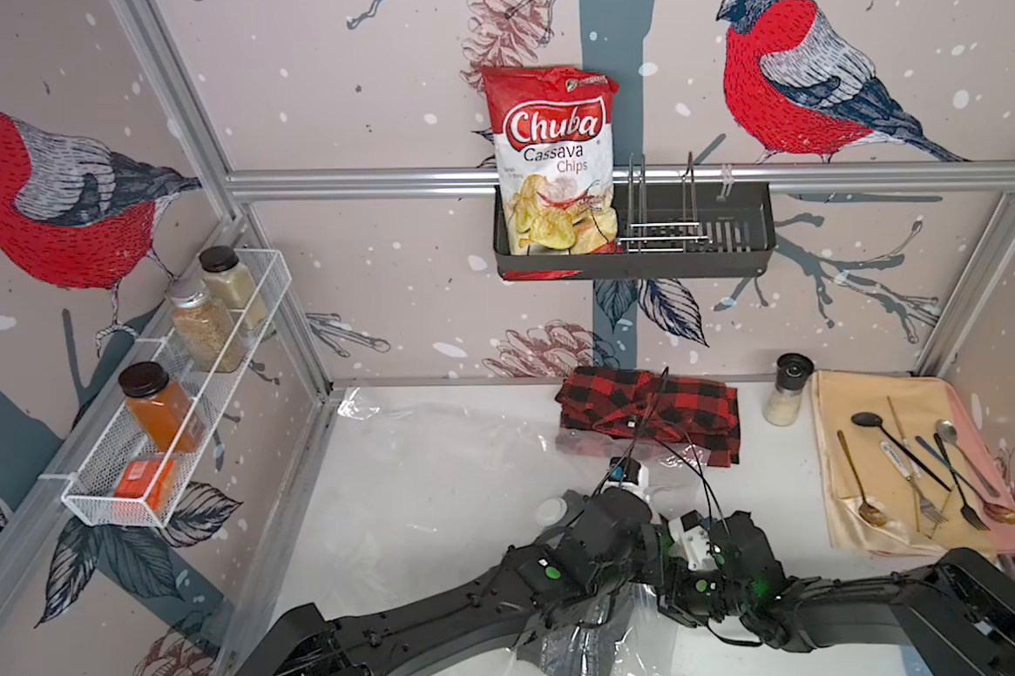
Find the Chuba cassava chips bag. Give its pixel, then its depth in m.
(558, 158), 0.826 m
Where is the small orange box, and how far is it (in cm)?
(143, 477), 68.7 cm
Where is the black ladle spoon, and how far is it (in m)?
(866, 420), 1.156 m
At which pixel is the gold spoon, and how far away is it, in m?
(870, 514), 1.018 m
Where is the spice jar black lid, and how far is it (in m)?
(226, 279), 0.815 m
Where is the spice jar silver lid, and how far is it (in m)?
(209, 331), 0.769 m
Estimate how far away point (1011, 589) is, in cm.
51.6
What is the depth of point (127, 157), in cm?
78.6
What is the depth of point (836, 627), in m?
0.634
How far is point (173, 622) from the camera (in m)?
0.856
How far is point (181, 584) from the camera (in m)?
0.870
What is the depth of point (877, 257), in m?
1.123
